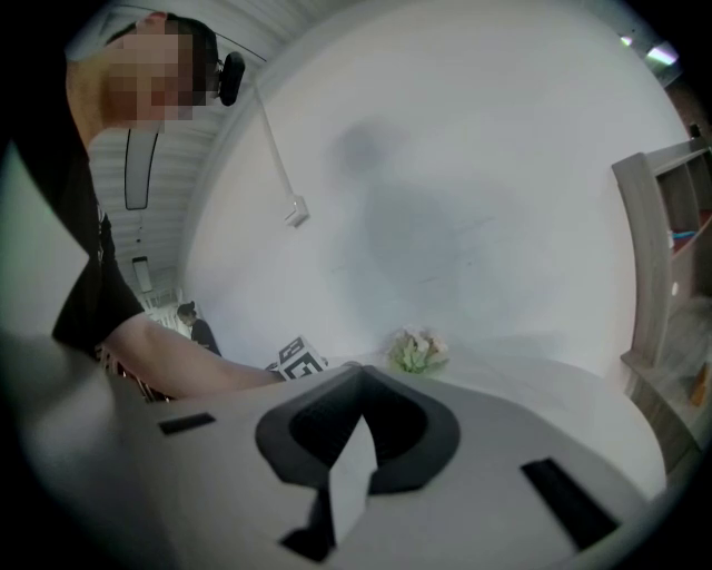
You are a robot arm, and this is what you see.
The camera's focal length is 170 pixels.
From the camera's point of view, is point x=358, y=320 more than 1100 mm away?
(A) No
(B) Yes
A

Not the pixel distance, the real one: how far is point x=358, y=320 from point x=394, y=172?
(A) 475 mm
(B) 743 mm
A

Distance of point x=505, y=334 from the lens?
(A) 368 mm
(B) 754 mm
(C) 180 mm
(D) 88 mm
A

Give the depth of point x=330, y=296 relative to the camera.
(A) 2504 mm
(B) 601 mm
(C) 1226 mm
B

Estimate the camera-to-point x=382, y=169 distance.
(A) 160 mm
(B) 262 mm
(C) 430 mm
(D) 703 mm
C

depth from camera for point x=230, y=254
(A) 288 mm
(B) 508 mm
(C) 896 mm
C

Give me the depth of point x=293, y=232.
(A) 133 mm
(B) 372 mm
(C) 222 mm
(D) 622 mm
D

